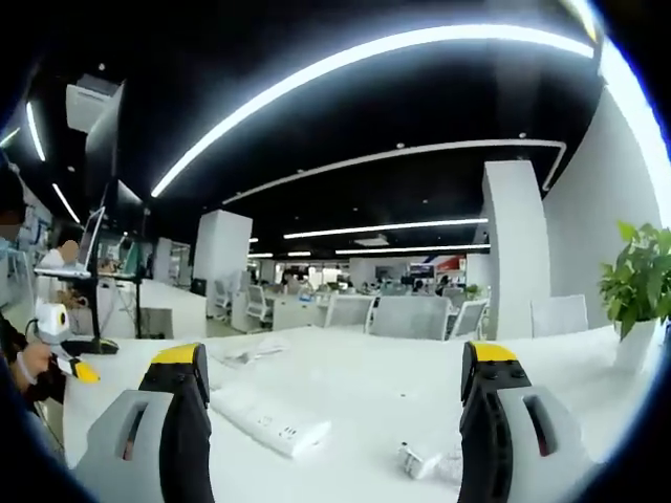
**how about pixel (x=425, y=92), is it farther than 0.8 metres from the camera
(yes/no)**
yes

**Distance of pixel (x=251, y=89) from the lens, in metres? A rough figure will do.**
1.67 metres

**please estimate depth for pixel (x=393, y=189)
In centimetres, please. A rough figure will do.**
354 centimetres

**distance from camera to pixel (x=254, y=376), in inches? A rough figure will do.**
18 inches

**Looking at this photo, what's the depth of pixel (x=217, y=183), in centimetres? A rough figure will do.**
365 centimetres

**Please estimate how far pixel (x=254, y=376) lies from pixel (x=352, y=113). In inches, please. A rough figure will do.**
96 inches

